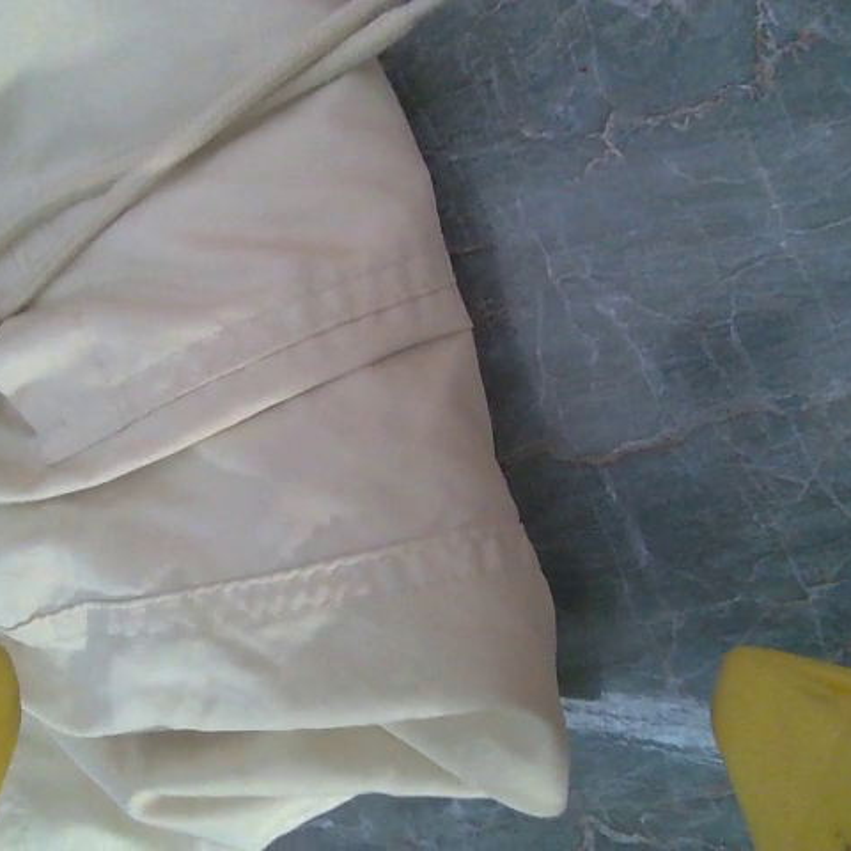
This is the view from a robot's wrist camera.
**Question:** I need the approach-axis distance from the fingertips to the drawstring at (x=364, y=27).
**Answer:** about 3.6 inches

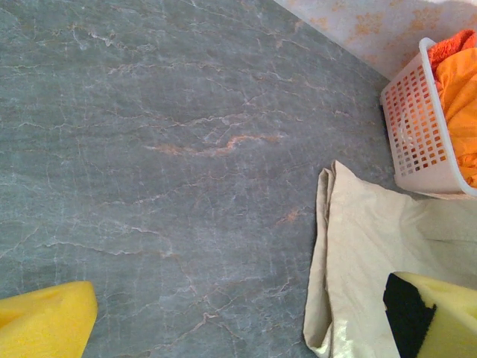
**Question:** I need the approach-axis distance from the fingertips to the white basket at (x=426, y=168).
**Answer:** about 13.1 inches

